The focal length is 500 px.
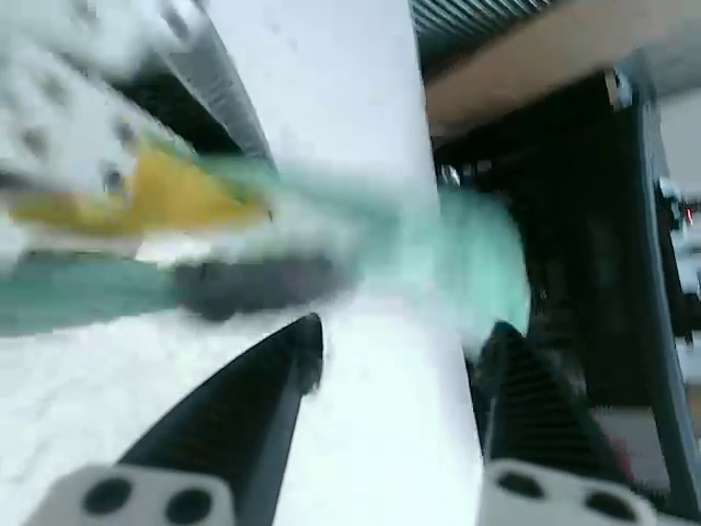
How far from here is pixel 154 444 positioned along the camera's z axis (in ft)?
0.297

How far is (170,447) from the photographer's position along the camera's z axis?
9.1 centimetres

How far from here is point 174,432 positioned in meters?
0.095

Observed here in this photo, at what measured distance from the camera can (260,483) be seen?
90 millimetres

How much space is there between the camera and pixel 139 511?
0.242 ft

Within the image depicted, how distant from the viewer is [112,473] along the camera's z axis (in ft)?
0.261

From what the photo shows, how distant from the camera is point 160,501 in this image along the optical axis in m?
0.075
